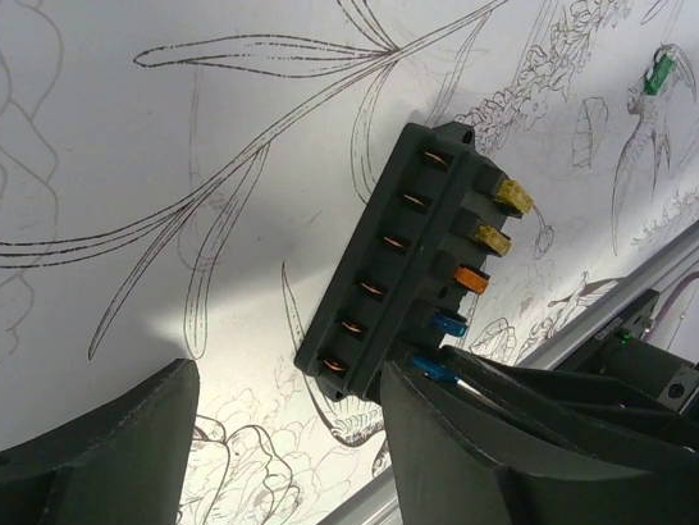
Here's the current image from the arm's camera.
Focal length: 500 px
how far r the fingers from the blue fuse near (446, 323)
Measure in m.
Answer:
I'd put it at 0.066 m.
Gripper needs to go left or right to reach the green fuse near (656, 77)?
Answer:
For the green fuse near (656, 77), it's right.
how much further forward from the gripper tips to the green fuse near (656, 77)
Measure in m.
Answer:
That'd be 0.195 m.
